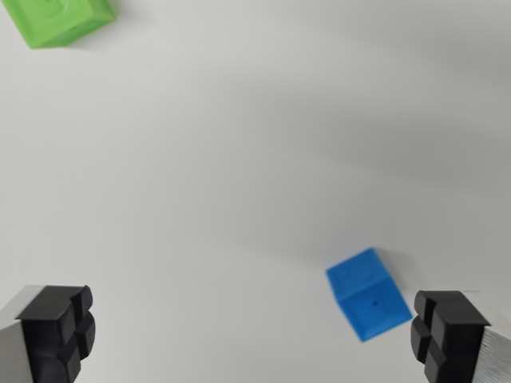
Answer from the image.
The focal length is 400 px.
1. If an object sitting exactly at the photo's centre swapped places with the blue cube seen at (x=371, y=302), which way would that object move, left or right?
right
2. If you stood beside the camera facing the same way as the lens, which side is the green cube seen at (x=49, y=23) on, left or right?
left
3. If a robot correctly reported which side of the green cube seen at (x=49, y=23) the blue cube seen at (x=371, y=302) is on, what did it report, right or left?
right
